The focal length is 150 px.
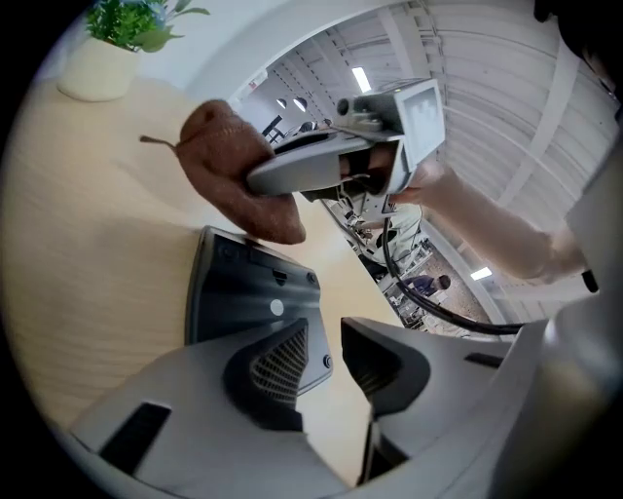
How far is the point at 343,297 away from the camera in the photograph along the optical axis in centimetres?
27.1

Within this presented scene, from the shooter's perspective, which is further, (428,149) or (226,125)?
(428,149)

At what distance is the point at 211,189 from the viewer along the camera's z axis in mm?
105

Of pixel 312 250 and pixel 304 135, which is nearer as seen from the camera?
pixel 304 135

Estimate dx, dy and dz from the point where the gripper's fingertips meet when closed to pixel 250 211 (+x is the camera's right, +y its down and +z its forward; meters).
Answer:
(-0.071, -0.083, 0.011)

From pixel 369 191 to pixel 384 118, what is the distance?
0.076 meters

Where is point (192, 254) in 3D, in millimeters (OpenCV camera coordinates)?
(-101, 8, 92)

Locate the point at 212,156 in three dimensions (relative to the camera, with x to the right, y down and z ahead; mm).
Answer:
(-93, -76, 97)

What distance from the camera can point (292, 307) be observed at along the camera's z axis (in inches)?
4.55

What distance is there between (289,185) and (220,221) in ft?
0.294

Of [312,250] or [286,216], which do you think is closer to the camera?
[286,216]

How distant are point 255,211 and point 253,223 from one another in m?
0.012

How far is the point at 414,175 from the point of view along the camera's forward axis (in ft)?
0.453

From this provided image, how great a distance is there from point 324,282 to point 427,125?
0.864ft

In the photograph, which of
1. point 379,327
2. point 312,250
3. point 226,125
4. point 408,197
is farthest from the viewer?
point 312,250

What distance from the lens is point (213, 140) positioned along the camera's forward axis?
90 mm

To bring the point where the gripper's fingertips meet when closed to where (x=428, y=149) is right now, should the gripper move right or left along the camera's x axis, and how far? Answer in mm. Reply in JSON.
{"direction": "right", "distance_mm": 105}

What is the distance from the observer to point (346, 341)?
0.070 m

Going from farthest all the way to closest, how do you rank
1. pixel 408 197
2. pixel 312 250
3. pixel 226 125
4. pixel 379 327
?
pixel 312 250 > pixel 408 197 > pixel 226 125 > pixel 379 327

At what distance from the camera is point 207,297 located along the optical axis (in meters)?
0.070

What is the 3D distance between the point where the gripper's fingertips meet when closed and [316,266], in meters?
0.164

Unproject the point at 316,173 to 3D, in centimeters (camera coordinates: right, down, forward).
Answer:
(-0.4, -6.1, 11.8)

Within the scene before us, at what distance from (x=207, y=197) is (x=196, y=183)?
18mm

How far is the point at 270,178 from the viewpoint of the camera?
0.113m

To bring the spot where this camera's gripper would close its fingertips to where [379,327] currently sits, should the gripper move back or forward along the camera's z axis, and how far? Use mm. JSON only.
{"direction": "back", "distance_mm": 49}

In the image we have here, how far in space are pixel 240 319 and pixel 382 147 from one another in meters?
0.174

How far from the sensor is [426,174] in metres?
0.141
